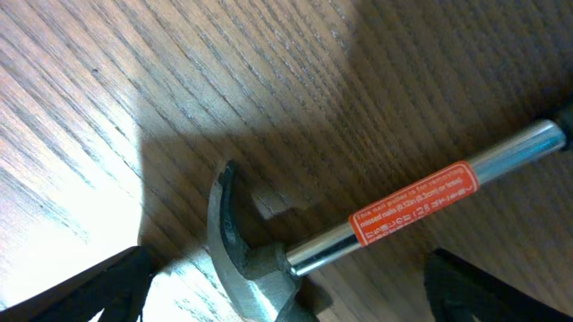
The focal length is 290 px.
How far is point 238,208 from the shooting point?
92 mm

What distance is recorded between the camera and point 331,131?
8.6 cm

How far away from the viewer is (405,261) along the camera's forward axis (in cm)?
9.9

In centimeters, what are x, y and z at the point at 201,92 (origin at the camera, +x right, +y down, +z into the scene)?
(-2.5, -2.0, 8.2)

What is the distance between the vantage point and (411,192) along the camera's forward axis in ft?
0.262

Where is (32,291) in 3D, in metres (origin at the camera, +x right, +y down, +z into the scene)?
(-0.089, 0.045, 0.100)

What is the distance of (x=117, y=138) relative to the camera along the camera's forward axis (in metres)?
0.085

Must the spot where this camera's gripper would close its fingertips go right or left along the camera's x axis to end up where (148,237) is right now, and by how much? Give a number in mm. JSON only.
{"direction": "left", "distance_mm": 45}

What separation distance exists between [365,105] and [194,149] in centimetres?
5.2

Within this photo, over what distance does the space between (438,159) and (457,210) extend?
0.019 metres

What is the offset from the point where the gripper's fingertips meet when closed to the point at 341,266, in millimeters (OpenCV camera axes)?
(19, 2, 4)

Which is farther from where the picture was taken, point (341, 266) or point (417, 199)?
point (341, 266)

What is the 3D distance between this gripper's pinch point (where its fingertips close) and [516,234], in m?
0.078

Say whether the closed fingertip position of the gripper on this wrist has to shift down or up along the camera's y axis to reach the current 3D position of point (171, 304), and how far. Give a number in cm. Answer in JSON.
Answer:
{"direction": "down", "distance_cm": 1.7}

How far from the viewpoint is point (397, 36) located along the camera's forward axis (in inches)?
3.09

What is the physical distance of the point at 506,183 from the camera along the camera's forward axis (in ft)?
0.299

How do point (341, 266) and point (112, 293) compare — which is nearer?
point (112, 293)

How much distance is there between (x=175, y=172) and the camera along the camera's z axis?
8.9 cm

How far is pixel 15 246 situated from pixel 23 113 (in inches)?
1.81

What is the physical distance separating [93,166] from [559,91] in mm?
139

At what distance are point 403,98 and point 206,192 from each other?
0.214 ft

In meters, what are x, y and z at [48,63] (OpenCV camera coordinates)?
(-0.066, -0.027, 0.079)

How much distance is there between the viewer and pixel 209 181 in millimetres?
90

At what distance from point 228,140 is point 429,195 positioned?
58 millimetres
